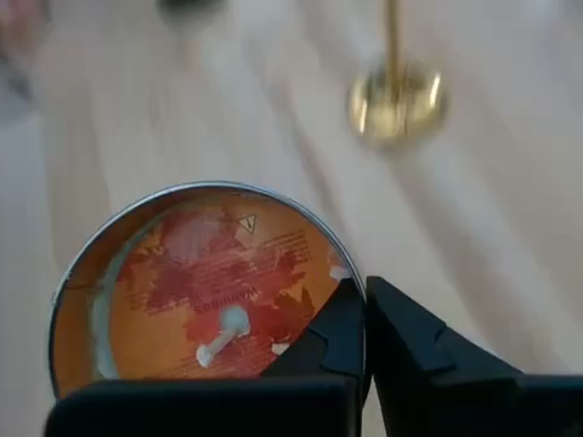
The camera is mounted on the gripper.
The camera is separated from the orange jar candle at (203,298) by 120 millimetres.
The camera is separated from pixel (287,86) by 304 millimetres.
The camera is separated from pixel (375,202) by 247 millimetres.
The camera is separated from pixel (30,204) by 328 millimetres.
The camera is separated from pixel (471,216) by 226 millimetres.
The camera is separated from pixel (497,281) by 208 millimetres.
